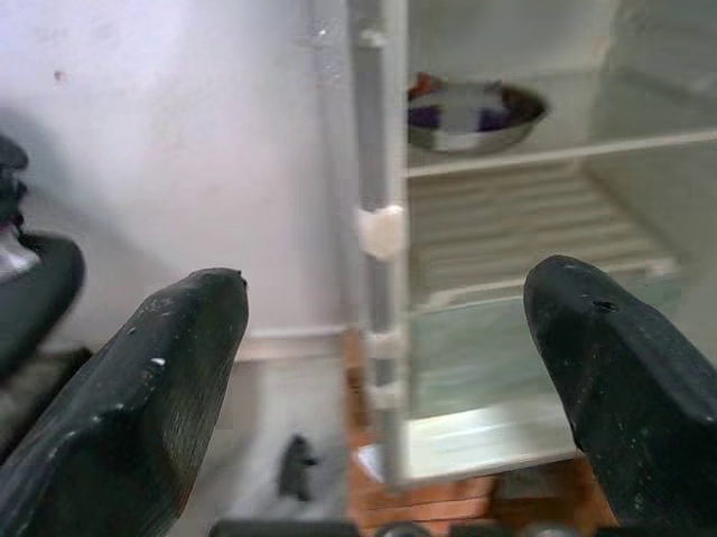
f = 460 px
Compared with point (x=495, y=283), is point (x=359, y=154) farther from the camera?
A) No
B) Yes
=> A)
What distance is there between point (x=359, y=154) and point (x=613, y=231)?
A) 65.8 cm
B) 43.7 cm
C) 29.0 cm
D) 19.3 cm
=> B)
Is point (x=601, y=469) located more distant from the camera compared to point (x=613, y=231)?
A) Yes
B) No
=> B)
